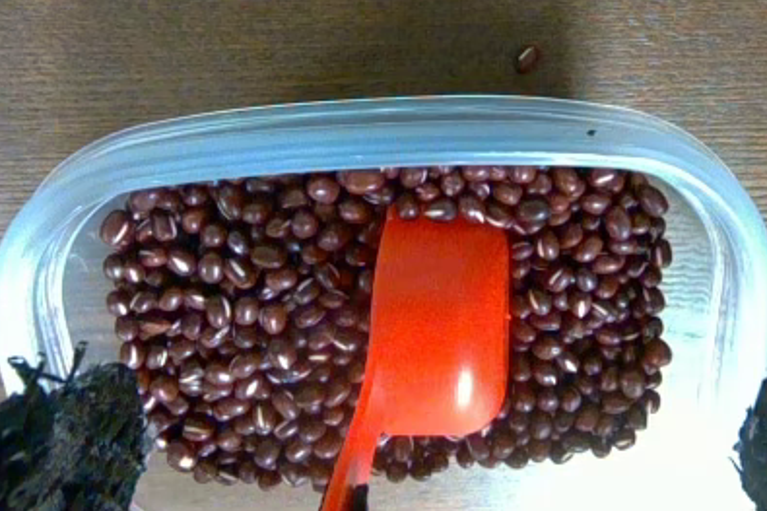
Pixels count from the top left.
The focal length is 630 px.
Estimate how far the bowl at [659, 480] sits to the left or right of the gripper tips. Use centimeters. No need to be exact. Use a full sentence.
With respect to the gripper tips, the lateral displacement of the bowl at [659, 480] is 8cm to the right.
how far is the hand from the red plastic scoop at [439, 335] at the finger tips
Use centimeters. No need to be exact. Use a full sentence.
The gap between the jaw tips and the red plastic scoop at [439, 335] is about 4cm.
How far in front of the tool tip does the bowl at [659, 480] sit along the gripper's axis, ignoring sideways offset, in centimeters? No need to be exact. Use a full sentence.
Depth-wise, along the approach, the bowl at [659, 480] lies in front of the fingers by 10cm.
